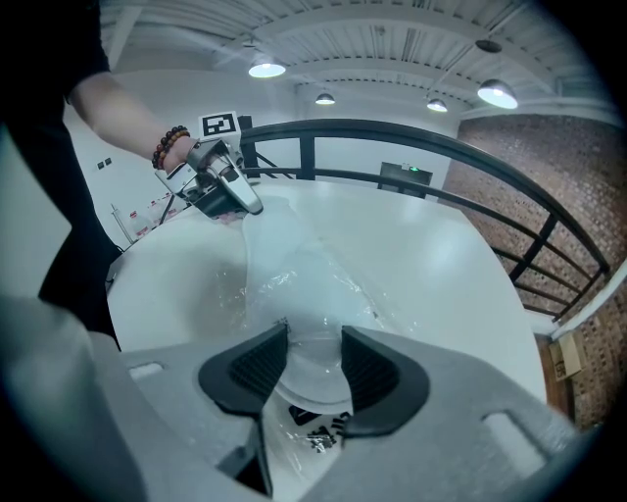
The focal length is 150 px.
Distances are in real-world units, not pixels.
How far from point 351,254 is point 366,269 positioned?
3.5cm

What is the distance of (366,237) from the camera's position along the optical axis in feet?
0.827

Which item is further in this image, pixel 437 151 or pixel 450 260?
pixel 437 151

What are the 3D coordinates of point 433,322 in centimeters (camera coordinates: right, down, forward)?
(14.3, 8.4, 13.9)

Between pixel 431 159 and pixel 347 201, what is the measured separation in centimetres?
679.5

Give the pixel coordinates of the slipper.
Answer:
(313, 373)

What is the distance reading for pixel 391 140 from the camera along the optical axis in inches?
18.04

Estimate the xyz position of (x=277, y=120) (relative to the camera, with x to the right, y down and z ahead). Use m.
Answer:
(-1.251, -4.485, 3.966)

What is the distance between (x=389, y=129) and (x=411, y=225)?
44.4cm

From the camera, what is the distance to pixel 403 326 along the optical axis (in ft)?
0.463

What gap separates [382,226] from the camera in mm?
275

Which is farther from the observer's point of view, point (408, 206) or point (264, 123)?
point (264, 123)

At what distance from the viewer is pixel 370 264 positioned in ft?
0.686

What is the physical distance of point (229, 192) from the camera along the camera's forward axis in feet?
0.653

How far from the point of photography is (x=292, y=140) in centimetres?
427.2

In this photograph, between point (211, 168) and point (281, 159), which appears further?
point (281, 159)

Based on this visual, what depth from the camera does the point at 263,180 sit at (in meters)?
0.487

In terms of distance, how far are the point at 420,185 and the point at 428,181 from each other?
21.600 ft
